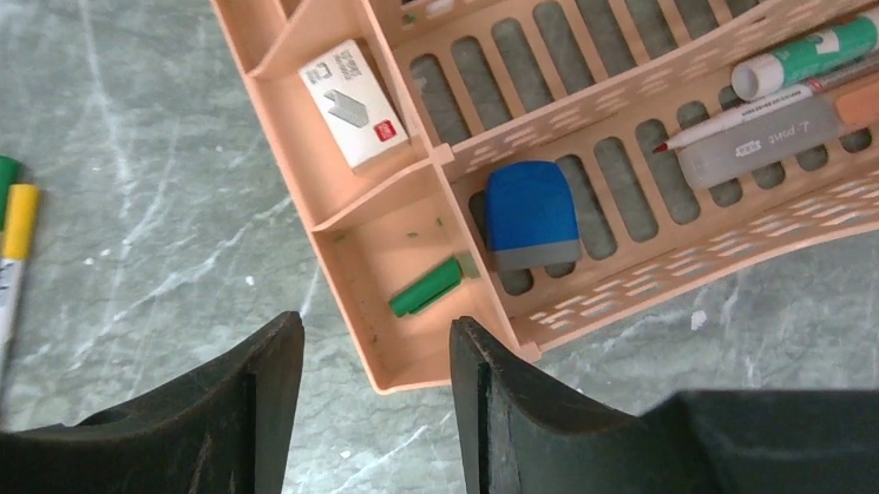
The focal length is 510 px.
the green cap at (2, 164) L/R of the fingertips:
left
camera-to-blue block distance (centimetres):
25
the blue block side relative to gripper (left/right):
right
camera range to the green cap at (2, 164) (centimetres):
28
